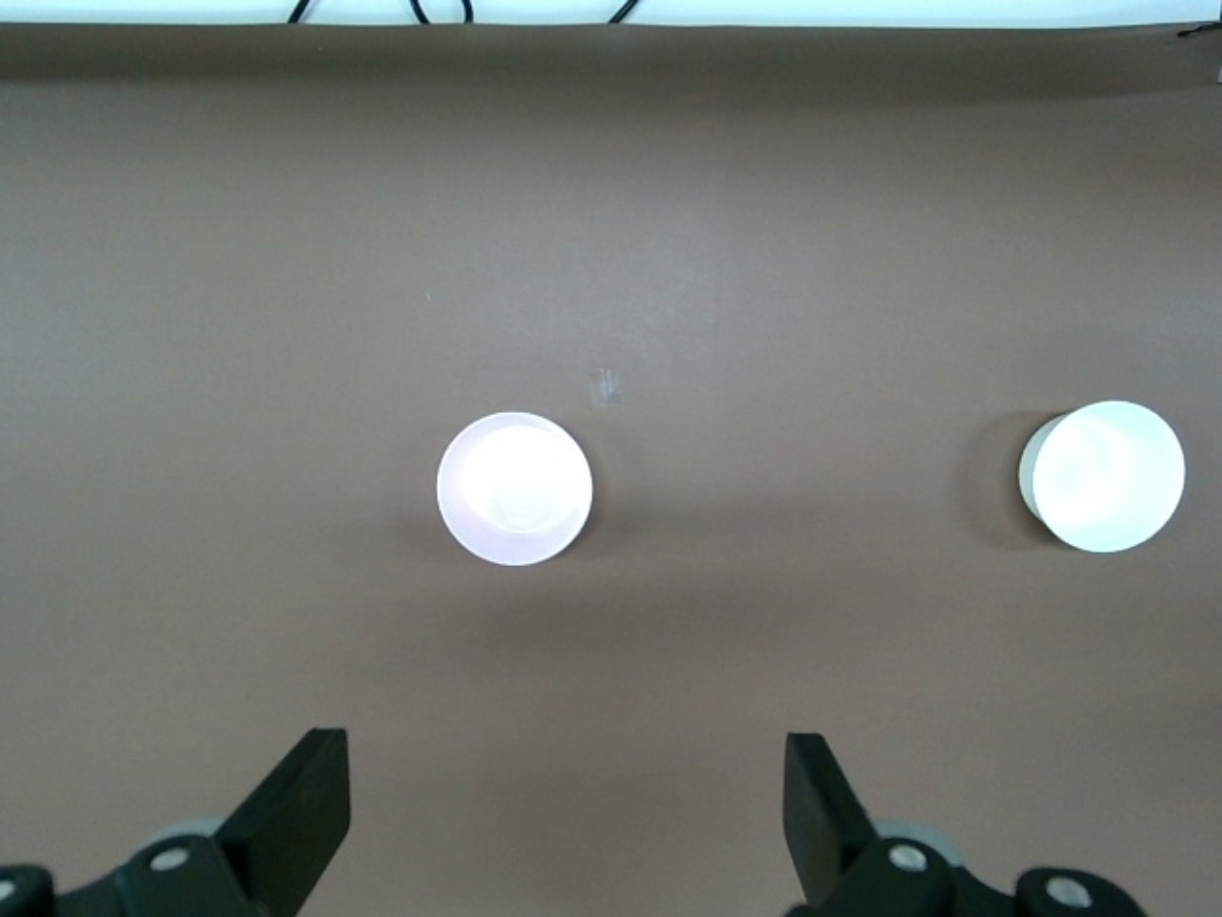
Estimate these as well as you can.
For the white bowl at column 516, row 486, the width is 12 centimetres.
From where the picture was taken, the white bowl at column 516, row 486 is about 61 centimetres away.
